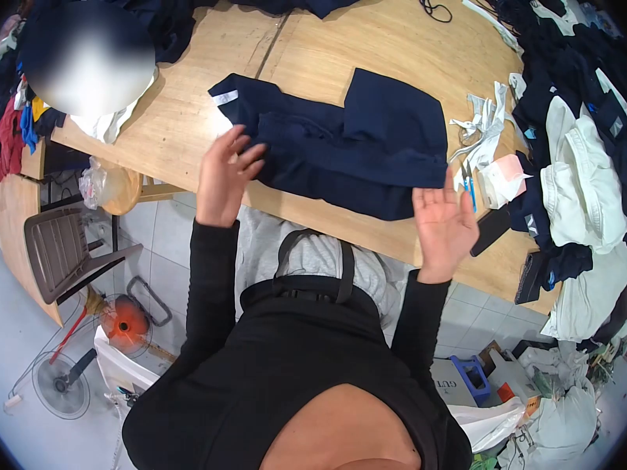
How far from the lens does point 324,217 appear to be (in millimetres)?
474

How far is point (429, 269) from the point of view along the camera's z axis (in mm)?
349

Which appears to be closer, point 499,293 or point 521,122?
point 521,122

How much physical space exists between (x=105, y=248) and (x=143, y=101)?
1.761 metres

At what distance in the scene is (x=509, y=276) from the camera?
51.7 centimetres

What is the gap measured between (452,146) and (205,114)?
521mm

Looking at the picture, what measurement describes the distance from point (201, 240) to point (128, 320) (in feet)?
4.457

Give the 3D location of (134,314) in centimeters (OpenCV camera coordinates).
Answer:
(-119.0, 53.5, 121.9)

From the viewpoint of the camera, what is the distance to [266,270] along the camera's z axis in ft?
1.349

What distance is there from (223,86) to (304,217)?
12.38 inches

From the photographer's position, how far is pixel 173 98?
1.294ft

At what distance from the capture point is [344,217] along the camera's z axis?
1.553 feet

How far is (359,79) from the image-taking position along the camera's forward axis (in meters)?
0.379

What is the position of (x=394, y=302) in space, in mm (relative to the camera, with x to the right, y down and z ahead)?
(178, 148, 494)

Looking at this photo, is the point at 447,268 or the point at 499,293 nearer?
the point at 447,268

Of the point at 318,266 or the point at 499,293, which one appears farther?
the point at 499,293

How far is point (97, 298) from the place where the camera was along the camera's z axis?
1531mm

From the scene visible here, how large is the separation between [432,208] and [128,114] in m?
0.660

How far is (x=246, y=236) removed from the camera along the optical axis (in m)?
0.497

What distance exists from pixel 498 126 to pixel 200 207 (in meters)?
0.622

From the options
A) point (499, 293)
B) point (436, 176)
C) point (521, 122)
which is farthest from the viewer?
point (499, 293)

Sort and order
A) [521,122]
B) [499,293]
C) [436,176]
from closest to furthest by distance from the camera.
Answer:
1. [436,176]
2. [521,122]
3. [499,293]

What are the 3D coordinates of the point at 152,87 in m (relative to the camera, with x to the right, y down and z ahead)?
(-0.366, -0.338, 0.382)
